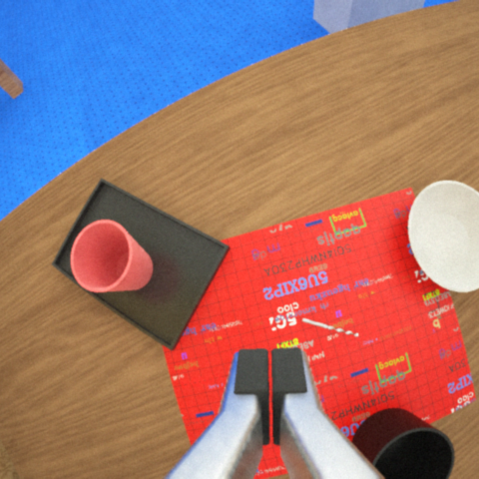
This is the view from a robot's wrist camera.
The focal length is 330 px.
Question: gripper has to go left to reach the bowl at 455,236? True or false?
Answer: false

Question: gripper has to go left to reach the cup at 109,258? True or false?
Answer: true

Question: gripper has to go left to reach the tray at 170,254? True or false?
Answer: true

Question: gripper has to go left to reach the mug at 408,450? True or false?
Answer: false

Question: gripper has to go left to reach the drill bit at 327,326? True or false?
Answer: false

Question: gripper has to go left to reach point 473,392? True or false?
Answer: false

